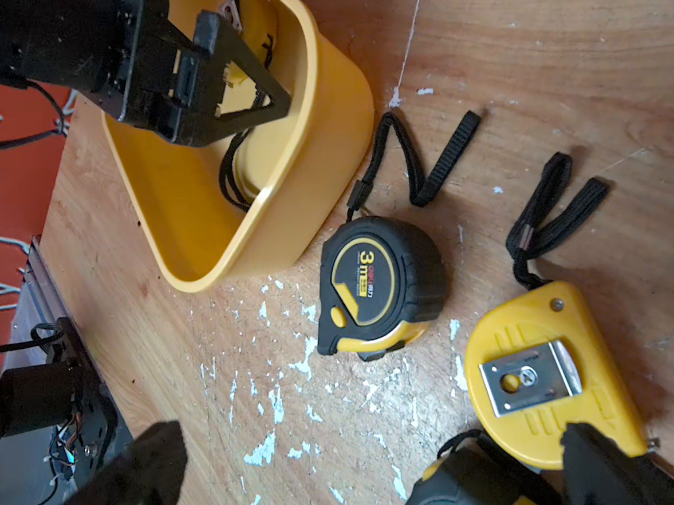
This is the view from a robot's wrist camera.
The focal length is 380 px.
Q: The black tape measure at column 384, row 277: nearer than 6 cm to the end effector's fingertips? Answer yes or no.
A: no
